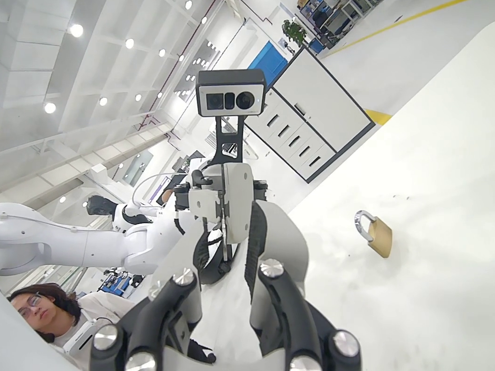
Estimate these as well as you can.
- What's the end-to-end length of the brass padlock?
A. 0.12 m B. 0.06 m
- B
- Could you estimate how far the brass padlock is from the camera?
A. 0.15 m B. 0.28 m C. 0.08 m D. 0.52 m
- B
